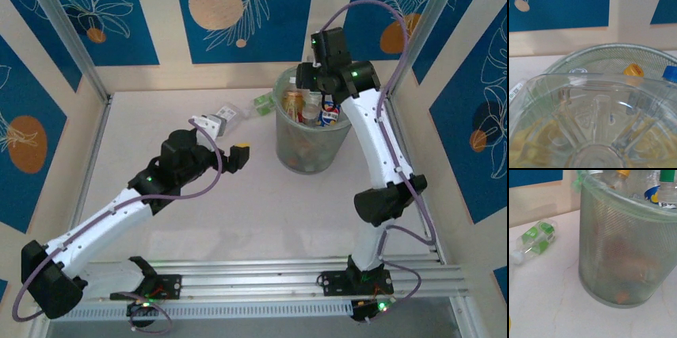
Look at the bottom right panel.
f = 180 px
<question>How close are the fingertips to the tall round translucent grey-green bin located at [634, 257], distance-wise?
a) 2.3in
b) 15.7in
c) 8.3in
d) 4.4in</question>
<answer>c</answer>
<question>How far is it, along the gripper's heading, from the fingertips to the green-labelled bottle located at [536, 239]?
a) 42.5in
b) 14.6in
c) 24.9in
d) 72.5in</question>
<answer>b</answer>
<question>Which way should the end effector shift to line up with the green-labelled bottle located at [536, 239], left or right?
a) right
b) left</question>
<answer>b</answer>
